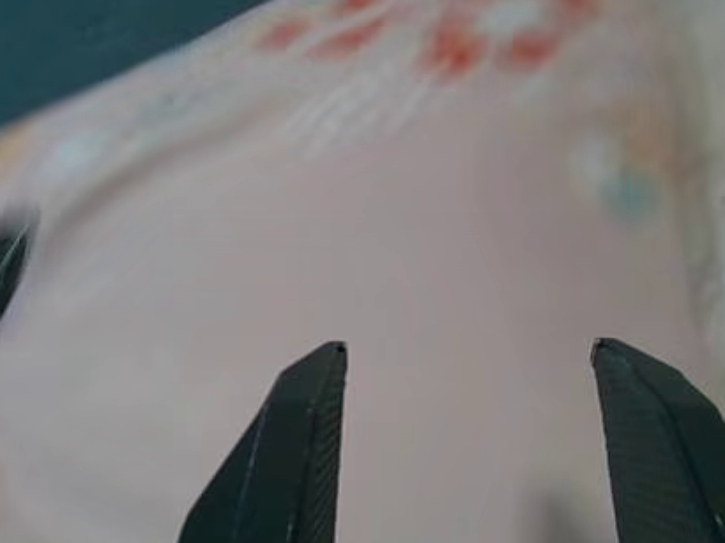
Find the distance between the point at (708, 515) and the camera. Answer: About 70 mm from the camera.
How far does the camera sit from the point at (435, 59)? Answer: The point at (435, 59) sits about 273 mm away.
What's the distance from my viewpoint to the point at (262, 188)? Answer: Roughly 247 mm.
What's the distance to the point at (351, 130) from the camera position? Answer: 251 mm or so.
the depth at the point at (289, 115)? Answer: 269 mm.
